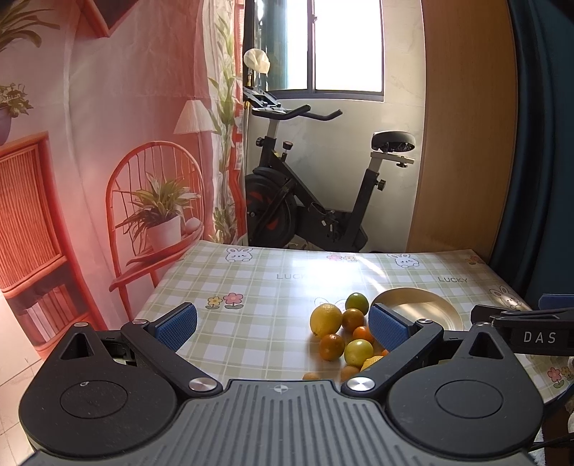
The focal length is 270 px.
Input: Distance of the plate at [416, 305] relative to the spot at [280, 267]?
Output: Looks like 33.0 centimeters.
Input: Distance of the spot at [306, 138] relative to the spot at [244, 81]?
Output: Looks like 64.1 centimeters.
Input: Distance of the spot at [510, 199] relative to the spot at [405, 84]?
Output: Looks like 85.5 centimeters.
Input: Distance of the spot at [144, 338] relative to the spot at [338, 66]?
Output: Looks like 175.8 centimeters.
